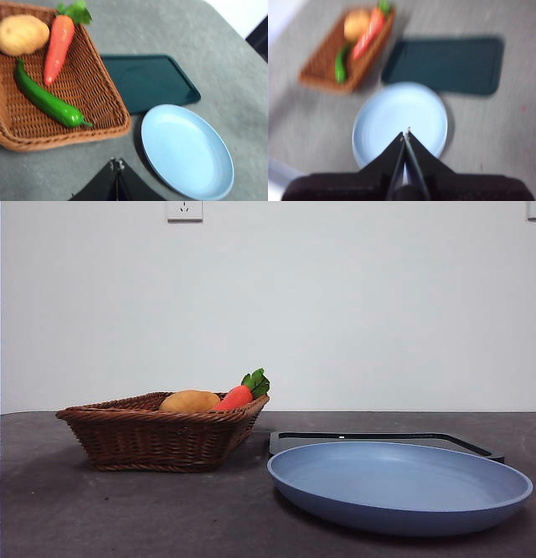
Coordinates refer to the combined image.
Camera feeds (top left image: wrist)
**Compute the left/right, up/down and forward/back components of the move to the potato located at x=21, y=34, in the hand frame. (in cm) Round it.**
left by 15, up by 5, forward by 31

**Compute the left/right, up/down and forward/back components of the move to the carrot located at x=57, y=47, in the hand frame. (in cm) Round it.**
left by 10, up by 3, forward by 34

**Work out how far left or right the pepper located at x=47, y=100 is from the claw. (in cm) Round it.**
left by 10

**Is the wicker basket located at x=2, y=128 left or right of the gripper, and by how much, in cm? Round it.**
left by 13

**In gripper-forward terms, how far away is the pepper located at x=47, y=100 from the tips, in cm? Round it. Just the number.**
25

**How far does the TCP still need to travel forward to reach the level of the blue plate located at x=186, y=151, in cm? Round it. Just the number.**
33

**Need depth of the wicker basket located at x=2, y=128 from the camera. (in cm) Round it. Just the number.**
30

